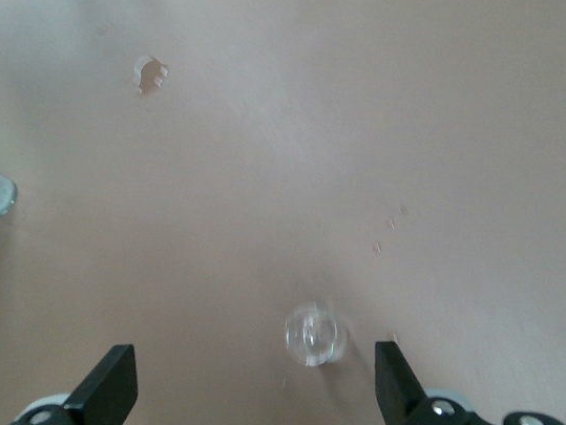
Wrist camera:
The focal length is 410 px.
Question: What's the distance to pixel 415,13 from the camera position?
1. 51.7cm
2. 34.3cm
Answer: 1

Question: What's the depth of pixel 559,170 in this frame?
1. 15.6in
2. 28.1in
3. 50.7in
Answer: 1

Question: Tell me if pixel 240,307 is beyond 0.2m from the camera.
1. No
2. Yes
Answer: 2

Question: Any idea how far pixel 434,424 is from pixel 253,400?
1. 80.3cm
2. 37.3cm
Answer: 2

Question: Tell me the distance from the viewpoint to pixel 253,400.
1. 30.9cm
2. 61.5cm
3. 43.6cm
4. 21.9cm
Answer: 3

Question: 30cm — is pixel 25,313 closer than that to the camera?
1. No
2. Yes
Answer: 1

